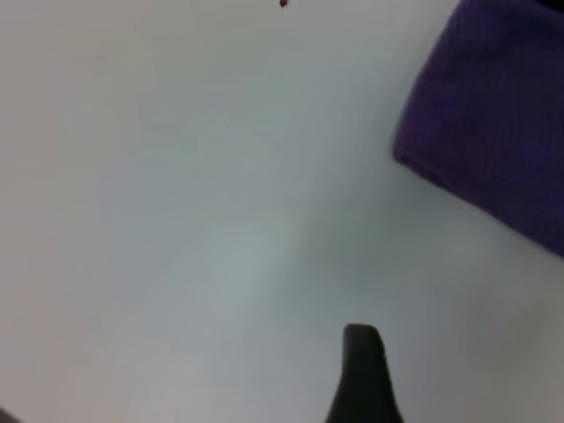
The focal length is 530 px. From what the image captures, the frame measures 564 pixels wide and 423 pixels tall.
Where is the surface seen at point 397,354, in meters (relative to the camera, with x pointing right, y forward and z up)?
(0.061, 0.273, -0.070)

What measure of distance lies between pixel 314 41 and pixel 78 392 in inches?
8.50

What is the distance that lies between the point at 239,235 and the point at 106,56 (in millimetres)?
114

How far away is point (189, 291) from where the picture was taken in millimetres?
275

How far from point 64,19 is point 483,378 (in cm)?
28.0

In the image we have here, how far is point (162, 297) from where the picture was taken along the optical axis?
27.6cm

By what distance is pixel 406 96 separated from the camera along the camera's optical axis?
27.2cm

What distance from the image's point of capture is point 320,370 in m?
0.274

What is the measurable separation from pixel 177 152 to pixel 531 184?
0.175 meters

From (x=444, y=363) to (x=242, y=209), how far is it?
0.128 m

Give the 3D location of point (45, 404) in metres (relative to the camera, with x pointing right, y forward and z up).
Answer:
(-0.119, 0.278, -0.097)

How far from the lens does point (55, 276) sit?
0.909ft

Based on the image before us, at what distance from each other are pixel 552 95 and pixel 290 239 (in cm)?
14.3

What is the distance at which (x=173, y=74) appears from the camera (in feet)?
0.904

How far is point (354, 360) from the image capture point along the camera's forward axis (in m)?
0.105

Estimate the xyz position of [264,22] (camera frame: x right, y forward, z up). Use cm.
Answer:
(-0.6, 27.4, 9.9)

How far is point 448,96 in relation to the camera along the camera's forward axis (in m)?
0.256

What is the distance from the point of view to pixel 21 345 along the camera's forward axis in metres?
0.278
